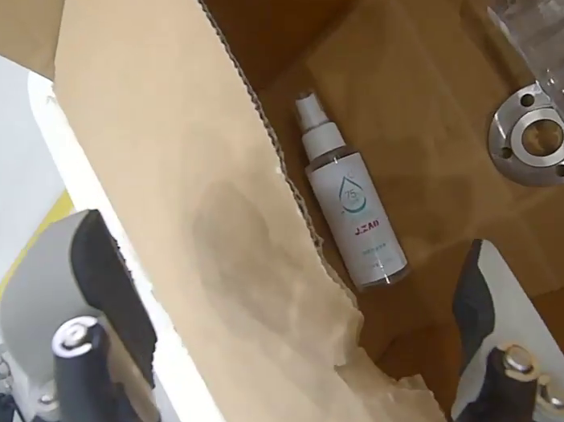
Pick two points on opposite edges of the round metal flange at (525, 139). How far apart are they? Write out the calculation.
Real size ≈ 5.5 cm
Edge pixels: (501, 105), (558, 184)
Size in the image = √((558 - 501)² + (184 - 105)²) = 97 px
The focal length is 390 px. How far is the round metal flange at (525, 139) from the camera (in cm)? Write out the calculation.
Distance from the camera = focal length × real size / size in the image = 390 × 5.5 / 97 = 22.1 cm
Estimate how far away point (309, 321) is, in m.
0.12
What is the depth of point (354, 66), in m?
0.26
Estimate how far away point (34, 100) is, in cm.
54.1
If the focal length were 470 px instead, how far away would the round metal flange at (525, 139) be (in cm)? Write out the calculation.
Distance from the camera = focal length × real size / size in the image = 470 × 5.5 / 97 = 26.6 cm
